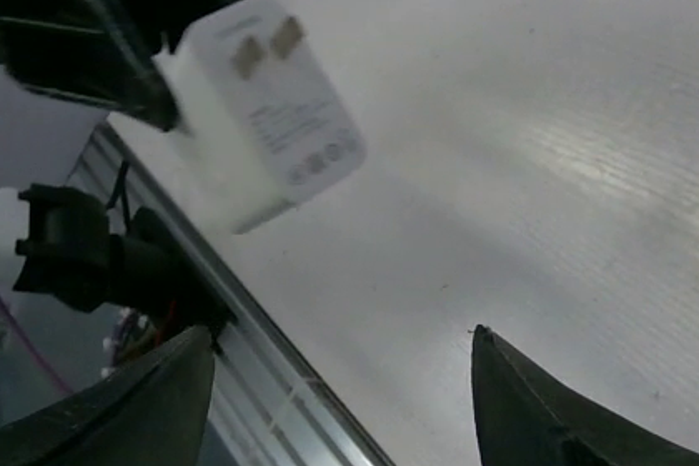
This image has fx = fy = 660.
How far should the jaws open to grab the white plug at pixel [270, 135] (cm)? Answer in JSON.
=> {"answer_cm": 4.7}
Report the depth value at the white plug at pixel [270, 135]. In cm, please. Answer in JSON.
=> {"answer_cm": 17.3}
